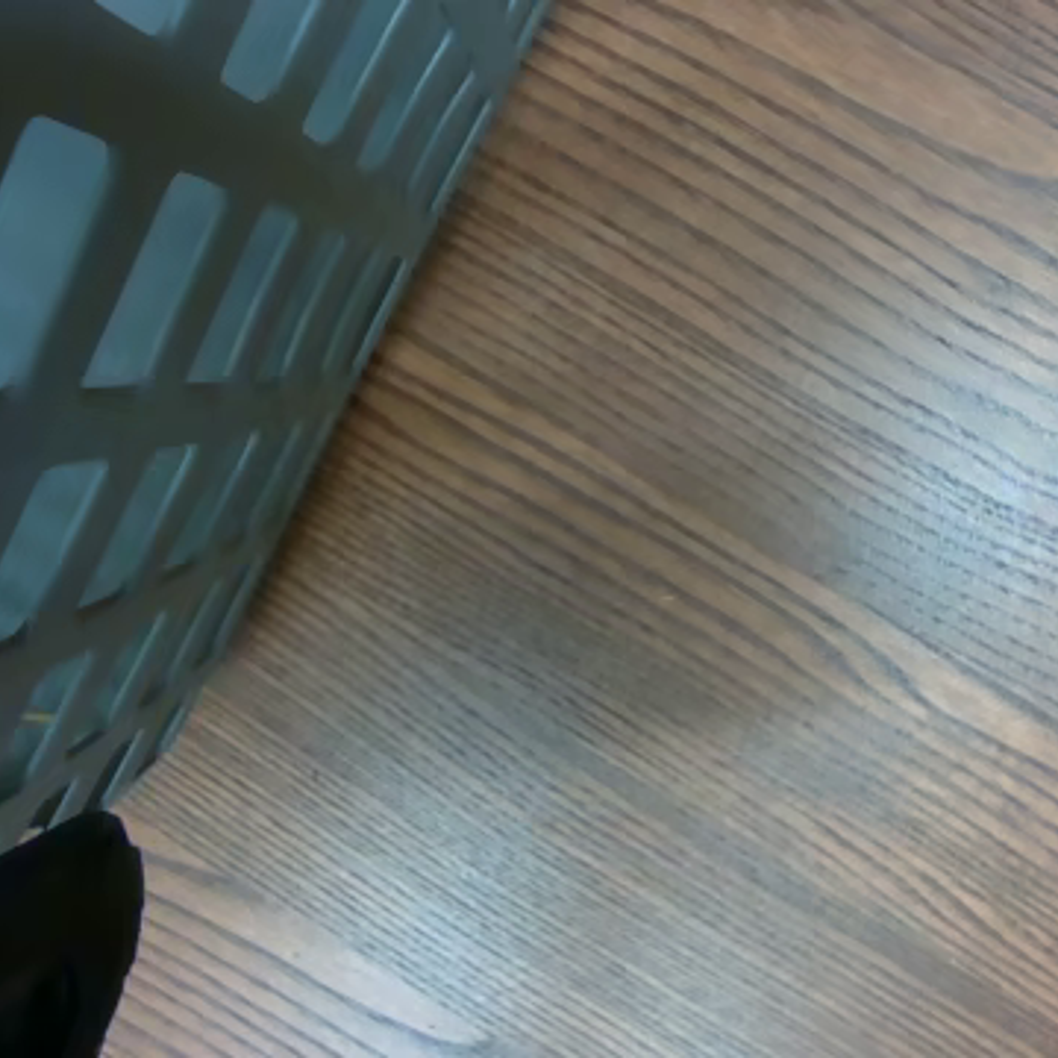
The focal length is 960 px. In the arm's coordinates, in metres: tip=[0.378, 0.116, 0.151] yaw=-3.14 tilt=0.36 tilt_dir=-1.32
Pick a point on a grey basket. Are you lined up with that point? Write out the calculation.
Grey basket: pixel (119, 210)
Where the gripper would land: (683, 596)
Offset right in the picture ~ -0.053 m
Offset up in the picture ~ 0.065 m
Picture right, in the arm's axes = (cos(yaw), sin(yaw)) = (cos(-3.14), sin(-3.14)) = (-1.000, -0.002)
Picture up, in the arm's axes = (-sin(yaw), cos(yaw)) = (0.002, -1.000)
Move = offset right * picture right + offset up * picture up = -0.053 * (-1.000, -0.002) + 0.065 * (0.002, -1.000) = (0.053, -0.065) m
Target = tip + move = (0.378, 0.116) + (0.053, -0.065) = (0.431, 0.051) m
Distance to move = sqrt(0.053**2 + (-0.065)**2) = 0.084 m
Lined up (within 0.02 m)? 0.084 >= 0.02, so no
